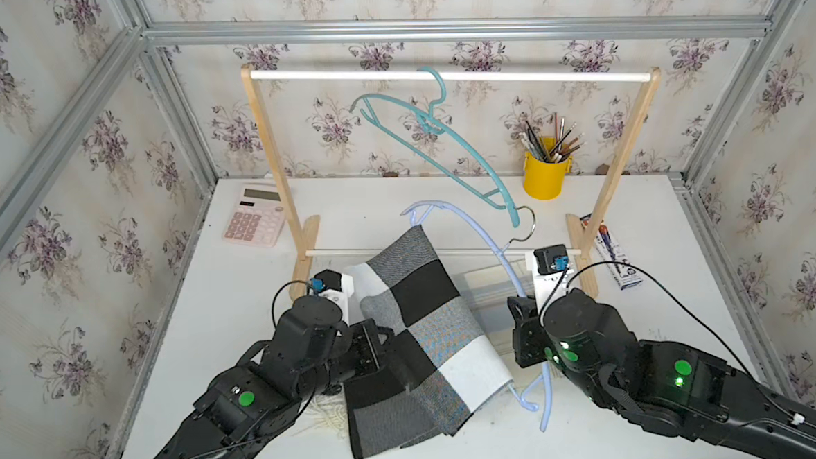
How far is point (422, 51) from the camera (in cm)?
103.9
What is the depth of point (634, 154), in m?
1.244
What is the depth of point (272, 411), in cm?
51.7
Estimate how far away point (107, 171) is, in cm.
89.8
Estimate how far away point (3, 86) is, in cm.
68.5
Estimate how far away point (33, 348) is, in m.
0.734
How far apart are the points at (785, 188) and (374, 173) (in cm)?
88.3
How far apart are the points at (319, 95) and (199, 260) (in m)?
0.441
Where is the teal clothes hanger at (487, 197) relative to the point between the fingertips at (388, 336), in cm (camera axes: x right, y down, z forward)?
15.3, -20.9, 7.0
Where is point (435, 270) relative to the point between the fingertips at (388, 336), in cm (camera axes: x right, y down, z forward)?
6.9, -9.4, 4.6
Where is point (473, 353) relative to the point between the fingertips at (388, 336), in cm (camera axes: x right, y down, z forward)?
12.3, 1.7, -2.9
